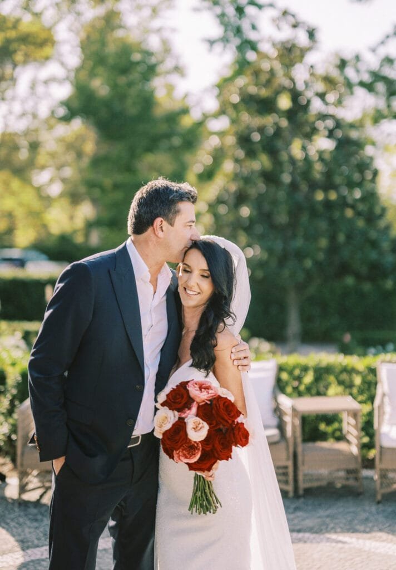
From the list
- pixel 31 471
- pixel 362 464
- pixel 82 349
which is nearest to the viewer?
pixel 82 349

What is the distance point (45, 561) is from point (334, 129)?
9917mm

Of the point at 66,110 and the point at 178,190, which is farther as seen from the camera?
the point at 66,110

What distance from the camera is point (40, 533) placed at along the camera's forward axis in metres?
4.92

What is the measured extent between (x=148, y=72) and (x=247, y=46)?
58.2ft

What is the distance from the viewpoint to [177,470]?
10.4 feet

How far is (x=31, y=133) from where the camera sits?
25641mm

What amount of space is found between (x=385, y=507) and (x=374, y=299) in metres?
12.5

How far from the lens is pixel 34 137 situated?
25781mm

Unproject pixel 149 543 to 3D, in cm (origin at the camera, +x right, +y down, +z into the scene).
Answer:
(-25, 134, 326)

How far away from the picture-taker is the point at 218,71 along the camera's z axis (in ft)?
53.1

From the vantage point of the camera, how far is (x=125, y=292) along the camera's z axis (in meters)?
2.97

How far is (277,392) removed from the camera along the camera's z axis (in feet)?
21.2

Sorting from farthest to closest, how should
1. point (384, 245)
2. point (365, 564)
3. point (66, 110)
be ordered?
point (66, 110)
point (384, 245)
point (365, 564)

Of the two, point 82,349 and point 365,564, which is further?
point 365,564

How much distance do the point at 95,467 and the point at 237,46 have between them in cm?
614

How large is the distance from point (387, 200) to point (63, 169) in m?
16.3

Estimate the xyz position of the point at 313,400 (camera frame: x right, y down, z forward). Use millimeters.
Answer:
(1147, 1142, 6211)

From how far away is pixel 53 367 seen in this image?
277 cm

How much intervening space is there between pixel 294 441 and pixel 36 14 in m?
13.3

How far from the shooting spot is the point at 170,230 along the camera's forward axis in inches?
121

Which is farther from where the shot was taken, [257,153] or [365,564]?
[257,153]

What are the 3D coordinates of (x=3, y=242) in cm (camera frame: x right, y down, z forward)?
(-1269, -277, 4088)
